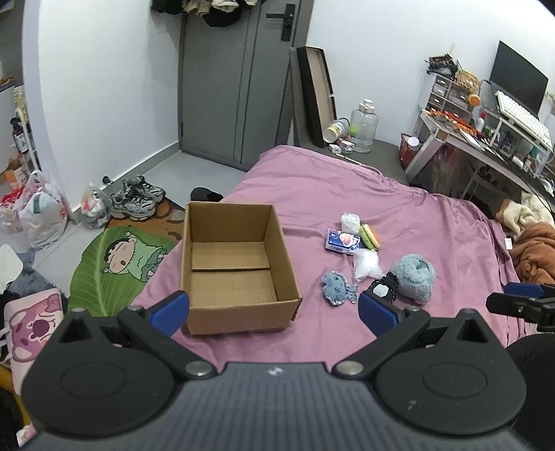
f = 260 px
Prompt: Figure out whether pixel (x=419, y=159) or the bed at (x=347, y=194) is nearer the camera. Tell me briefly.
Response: Closer: the bed at (x=347, y=194)

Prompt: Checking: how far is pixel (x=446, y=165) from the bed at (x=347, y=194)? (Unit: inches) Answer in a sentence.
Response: The distance is about 27.1 in.

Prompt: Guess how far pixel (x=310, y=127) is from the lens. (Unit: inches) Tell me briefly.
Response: Close to 39.4 in.

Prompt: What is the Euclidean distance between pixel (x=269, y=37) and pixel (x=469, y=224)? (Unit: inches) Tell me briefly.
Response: Best guess: 49.3 in.

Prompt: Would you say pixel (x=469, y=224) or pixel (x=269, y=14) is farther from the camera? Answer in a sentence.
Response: That would be pixel (x=269, y=14).

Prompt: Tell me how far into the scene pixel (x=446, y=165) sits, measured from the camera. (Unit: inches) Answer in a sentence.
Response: The camera is 38.2 in from pixel (x=446, y=165).

